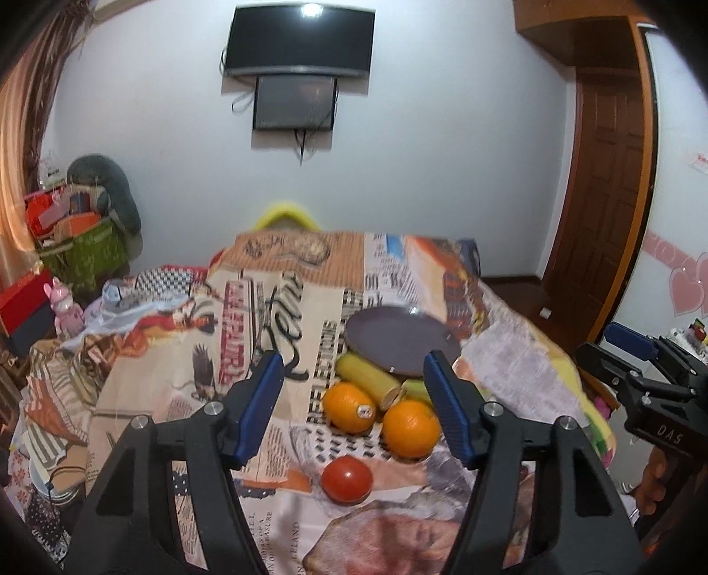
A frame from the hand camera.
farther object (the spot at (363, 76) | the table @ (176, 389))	The spot at (363, 76).
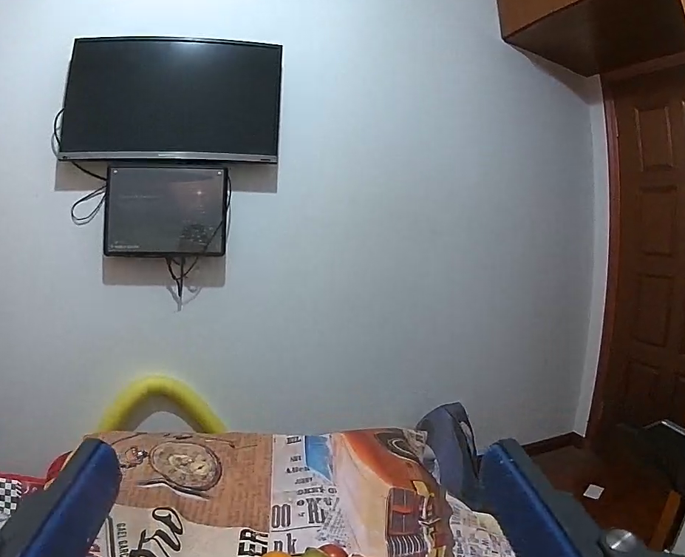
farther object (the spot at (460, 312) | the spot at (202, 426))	The spot at (460, 312).
